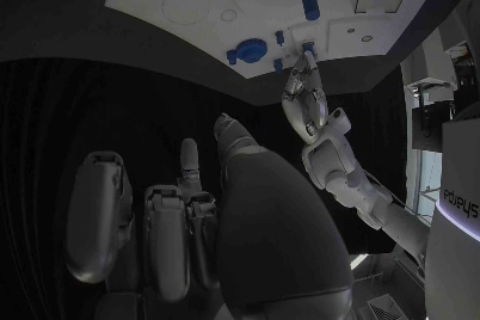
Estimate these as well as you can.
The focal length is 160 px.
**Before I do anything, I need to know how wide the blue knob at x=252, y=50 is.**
4.8 centimetres.

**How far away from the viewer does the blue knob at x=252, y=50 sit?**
26.4 centimetres.

